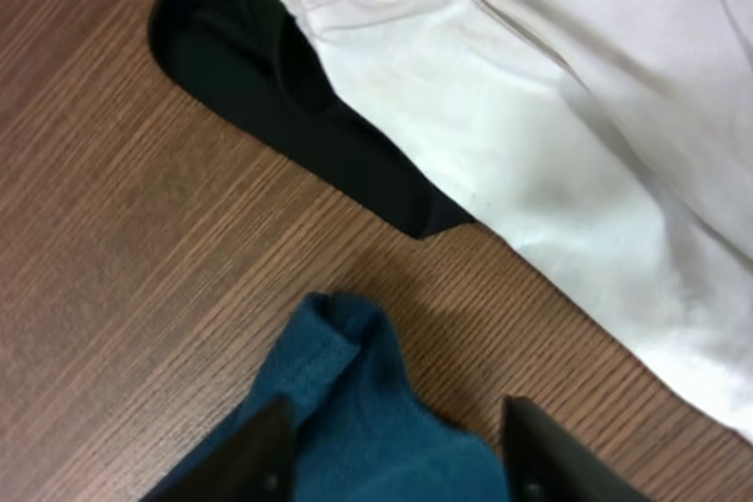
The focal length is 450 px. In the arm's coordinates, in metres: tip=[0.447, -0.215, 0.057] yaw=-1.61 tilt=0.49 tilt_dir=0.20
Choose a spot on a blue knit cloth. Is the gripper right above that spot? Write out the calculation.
Blue knit cloth: pixel (382, 453)
Spot straight below the gripper: (432, 356)
Error right in the picture ≈ -0.016 m
Error up in the picture ≈ -0.032 m
Picture right, in the arm's axes = (cos(yaw), sin(yaw)) = (cos(-1.61), sin(-1.61)) = (-0.039, -0.999)
Picture up, in the arm's axes = (-sin(yaw), cos(yaw)) = (0.999, -0.039)
Move = error right × picture right + error up × picture up = -0.016 × (-0.039, -0.999) + (-0.032) × (0.999, -0.039) = (-0.031, 0.017) m
Goal = tip + move = (0.447, -0.215) + (-0.031, 0.017) = (0.416, -0.198) m
Length of the move = √((-0.031)² + 0.017²) = 0.035 m
Lined up (within 0.02 m)? 0.035 ≥ 0.02, so no
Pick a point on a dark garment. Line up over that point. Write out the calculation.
Dark garment: pixel (234, 53)
Spot straight below the gripper: (432, 356)
Error right in the picture ≈ -0.069 m
Error up in the picture ≈ 0.107 m
Picture right, in the arm's axes = (cos(yaw), sin(yaw)) = (cos(-1.61), sin(-1.61)) = (-0.039, -0.999)
Picture up, in the arm's axes = (-sin(yaw), cos(yaw)) = (0.999, -0.039)
Move = error right × picture right + error up × picture up = -0.069 × (-0.039, -0.999) + 0.107 × (0.999, -0.039) = (0.110, 0.065) m
Goal = tip + move = (0.447, -0.215) + (0.110, 0.065) = (0.557, -0.150) m
Length of the move = √(0.110² + 0.065²) = 0.128 m
Lined up before the move (within 0.02 m)? 0.128 ≥ 0.02, so no
